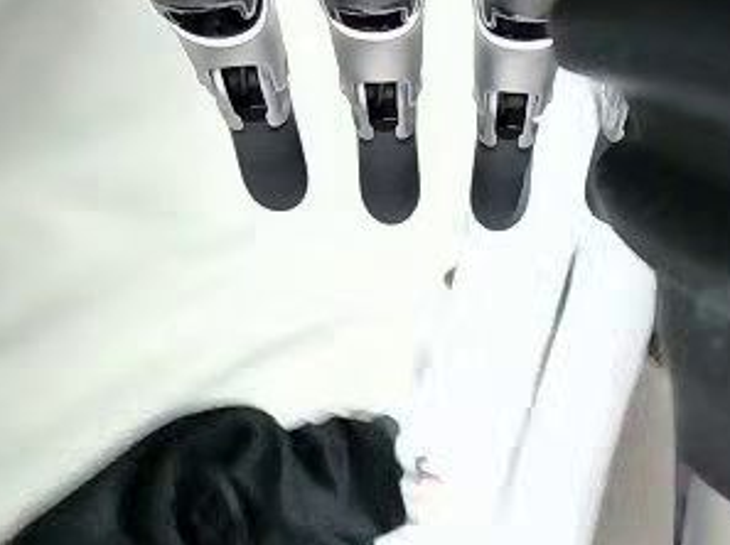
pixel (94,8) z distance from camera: 46 centimeters
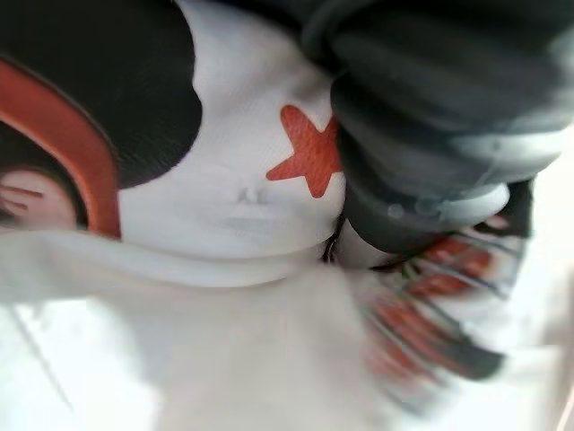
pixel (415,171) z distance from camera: 7 centimeters
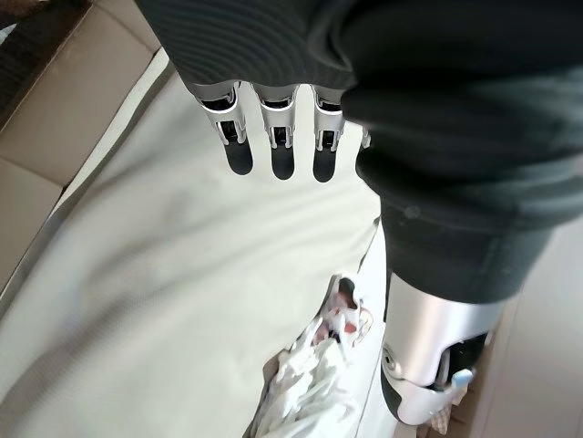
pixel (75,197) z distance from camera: 35 centimeters
